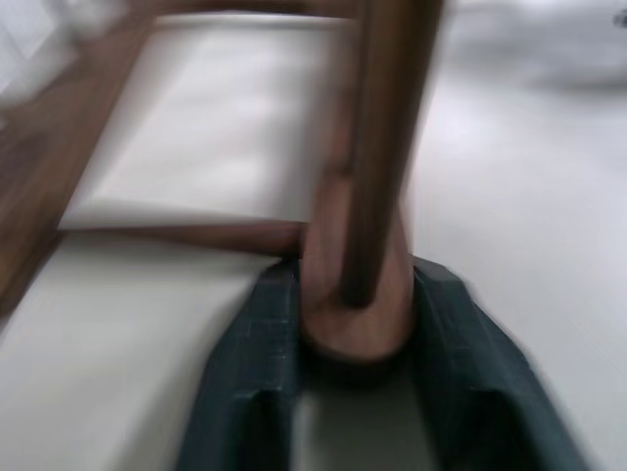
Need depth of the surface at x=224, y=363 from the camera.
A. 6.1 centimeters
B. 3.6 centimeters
A
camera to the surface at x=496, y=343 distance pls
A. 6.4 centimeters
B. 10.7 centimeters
A
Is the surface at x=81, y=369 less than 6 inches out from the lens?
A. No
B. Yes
B
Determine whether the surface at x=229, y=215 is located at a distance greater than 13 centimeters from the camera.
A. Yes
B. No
B
